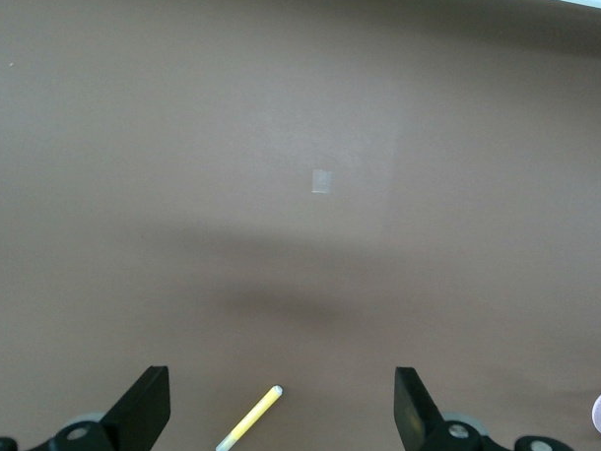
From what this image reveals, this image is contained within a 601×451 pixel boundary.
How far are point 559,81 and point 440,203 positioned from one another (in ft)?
0.722

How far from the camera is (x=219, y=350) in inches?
20.97

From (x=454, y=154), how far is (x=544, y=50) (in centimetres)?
17.4

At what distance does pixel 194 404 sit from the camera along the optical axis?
54.2 centimetres

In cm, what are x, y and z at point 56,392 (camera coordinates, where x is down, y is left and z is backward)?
(23.7, 34.7, -54.0)

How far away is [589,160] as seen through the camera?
0.505 m

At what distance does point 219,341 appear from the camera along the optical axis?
1.743ft

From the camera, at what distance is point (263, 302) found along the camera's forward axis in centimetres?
52.5

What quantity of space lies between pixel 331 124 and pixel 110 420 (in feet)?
1.446

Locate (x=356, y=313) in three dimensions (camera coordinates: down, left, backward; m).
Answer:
(0.122, -0.077, -0.527)

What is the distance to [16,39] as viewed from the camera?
488mm

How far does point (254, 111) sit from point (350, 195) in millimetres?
166

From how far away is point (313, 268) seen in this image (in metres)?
0.520

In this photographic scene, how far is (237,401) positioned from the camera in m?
0.541

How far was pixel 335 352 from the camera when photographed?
0.533m

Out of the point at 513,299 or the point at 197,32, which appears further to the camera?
the point at 513,299

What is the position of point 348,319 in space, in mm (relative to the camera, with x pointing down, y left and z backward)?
(131, -66, -528)

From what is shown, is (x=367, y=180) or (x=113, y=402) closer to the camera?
(x=367, y=180)

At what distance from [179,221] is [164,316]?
0.136m

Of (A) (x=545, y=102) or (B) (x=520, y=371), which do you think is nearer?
(A) (x=545, y=102)

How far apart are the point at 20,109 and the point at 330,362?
532mm
